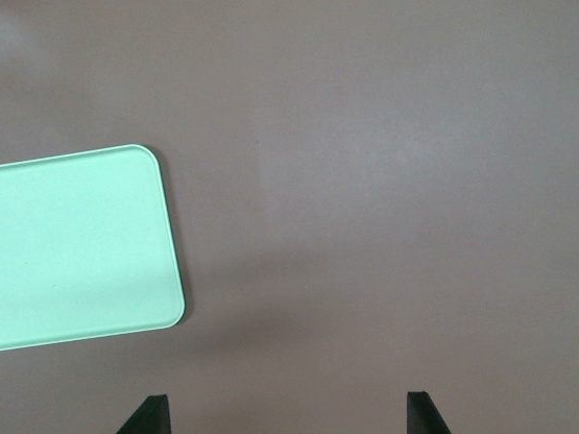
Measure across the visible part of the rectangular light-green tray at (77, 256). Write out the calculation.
Physical size ≈ 26.8 cm
Edges: (58, 156), (83, 338)
Apparent size = √((83 − 58)² + (338 − 156)²) = 184 px
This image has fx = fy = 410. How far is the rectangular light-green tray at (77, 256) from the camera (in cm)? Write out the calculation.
Depth = focal length × physical size ÷ apparent size = 410 × 26.8 ÷ 184 = 59.7 cm
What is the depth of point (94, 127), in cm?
56.4
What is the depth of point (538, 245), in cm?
57.2
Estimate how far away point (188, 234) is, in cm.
58.1
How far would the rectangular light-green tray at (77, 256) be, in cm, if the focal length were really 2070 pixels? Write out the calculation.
Depth = focal length × physical size ÷ apparent size = 2070 × 26.8 ÷ 184 = 301.5 cm
